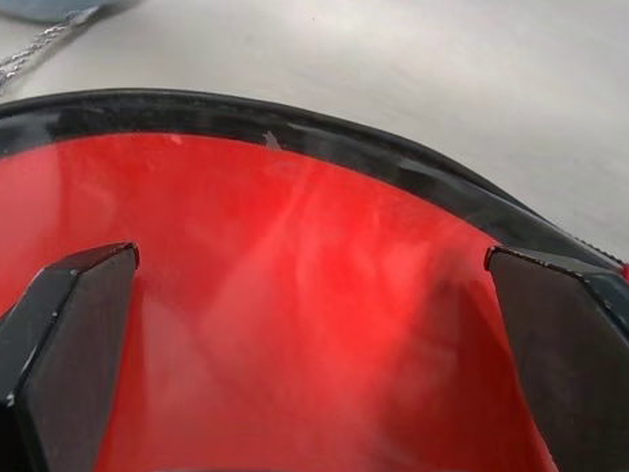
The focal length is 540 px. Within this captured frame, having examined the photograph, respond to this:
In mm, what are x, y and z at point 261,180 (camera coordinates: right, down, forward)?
(-13, -13, 126)

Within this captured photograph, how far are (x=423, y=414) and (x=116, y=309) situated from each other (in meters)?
0.06

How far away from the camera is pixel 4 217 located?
110 mm

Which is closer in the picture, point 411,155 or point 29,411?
point 29,411

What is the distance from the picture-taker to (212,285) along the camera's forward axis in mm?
109

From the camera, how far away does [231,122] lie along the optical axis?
13.4 cm

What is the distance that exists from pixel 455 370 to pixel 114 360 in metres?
0.06

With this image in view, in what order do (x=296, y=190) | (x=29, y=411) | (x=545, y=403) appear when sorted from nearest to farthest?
(x=29, y=411)
(x=545, y=403)
(x=296, y=190)

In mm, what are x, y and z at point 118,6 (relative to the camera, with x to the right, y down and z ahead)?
(-69, -81, 179)

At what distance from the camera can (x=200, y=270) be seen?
11.0 centimetres

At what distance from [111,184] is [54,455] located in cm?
7.0

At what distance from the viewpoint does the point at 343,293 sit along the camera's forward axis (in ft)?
0.37

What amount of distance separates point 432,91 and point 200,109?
7.9 cm

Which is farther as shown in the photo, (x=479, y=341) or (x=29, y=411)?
(x=479, y=341)

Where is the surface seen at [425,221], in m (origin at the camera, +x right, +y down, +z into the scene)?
(0.025, -0.003, 0.124)

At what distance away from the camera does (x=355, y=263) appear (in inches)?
4.58

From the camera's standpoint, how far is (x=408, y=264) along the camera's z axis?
0.385ft

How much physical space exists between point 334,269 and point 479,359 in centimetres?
3.4

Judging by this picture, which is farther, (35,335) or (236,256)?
(236,256)

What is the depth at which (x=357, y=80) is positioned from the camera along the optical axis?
172 millimetres

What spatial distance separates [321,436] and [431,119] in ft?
0.34

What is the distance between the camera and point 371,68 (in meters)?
0.18

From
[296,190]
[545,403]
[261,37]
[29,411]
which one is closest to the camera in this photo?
[29,411]
